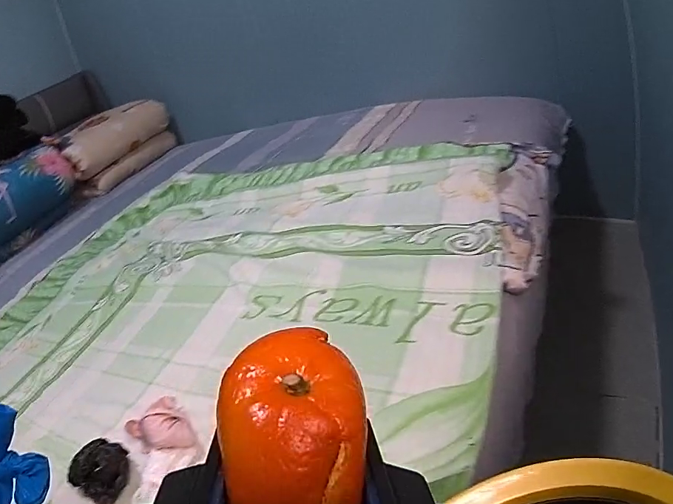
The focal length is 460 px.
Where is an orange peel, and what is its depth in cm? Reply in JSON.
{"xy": [291, 451], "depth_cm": 9.2}
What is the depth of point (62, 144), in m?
1.671
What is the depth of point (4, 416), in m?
0.168
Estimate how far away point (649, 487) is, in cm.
21.2
